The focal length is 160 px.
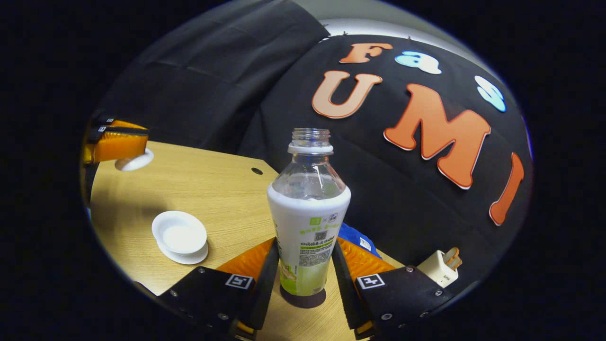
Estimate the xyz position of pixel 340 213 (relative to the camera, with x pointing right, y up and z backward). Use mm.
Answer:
(23, -27, -90)

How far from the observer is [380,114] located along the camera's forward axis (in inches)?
18.66

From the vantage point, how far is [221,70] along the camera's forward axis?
640mm

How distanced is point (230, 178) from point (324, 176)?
1.706ft

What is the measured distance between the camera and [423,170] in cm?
36.9

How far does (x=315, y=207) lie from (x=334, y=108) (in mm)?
655

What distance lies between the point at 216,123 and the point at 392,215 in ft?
3.263

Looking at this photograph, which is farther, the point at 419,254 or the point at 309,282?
the point at 419,254

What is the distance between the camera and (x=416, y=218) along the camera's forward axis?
371 millimetres

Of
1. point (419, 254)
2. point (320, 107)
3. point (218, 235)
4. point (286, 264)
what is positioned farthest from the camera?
point (320, 107)

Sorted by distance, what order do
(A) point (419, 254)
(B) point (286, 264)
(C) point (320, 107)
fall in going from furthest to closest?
(C) point (320, 107) → (A) point (419, 254) → (B) point (286, 264)

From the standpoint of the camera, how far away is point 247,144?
3.321 feet

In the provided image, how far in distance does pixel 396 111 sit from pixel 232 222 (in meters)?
0.652

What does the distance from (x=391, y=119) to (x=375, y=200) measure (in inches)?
12.97

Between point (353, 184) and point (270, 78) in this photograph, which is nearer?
point (353, 184)

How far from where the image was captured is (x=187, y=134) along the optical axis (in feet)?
2.531

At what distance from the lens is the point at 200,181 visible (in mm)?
410

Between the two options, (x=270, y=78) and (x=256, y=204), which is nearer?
(x=256, y=204)

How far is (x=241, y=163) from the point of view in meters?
0.719

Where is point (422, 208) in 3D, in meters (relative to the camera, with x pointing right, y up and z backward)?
(0.370, -0.121, -0.361)

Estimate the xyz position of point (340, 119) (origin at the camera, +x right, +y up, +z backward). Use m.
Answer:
(0.151, 0.259, -0.588)

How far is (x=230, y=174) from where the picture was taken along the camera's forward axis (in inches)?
21.80

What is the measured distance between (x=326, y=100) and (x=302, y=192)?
0.712 m
